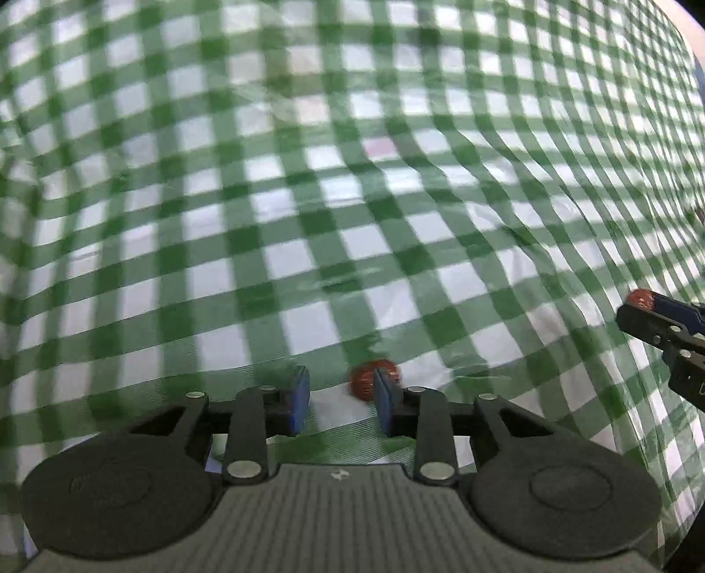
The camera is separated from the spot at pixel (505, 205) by 29.2 cm.
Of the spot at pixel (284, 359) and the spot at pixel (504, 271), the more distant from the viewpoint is the spot at pixel (504, 271).
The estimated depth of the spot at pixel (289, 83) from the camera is 28.4 cm.
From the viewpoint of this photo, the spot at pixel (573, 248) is 27.5 cm away.
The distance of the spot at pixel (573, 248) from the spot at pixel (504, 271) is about 10.7 cm.
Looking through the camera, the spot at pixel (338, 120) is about 31.4 cm away.
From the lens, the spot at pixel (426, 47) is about 29.7 cm away.
